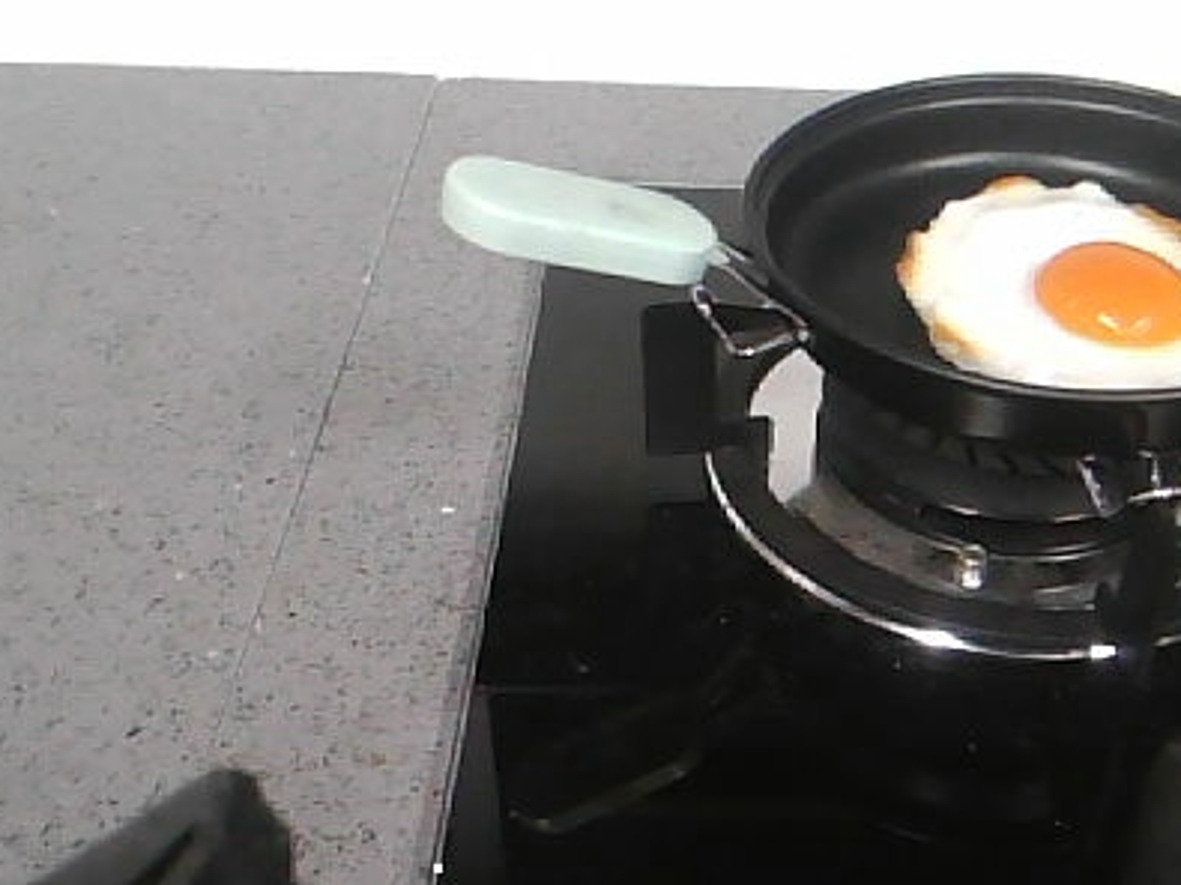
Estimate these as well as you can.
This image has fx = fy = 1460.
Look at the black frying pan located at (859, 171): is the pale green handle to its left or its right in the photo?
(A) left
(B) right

A

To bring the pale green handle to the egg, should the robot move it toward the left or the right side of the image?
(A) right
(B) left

A

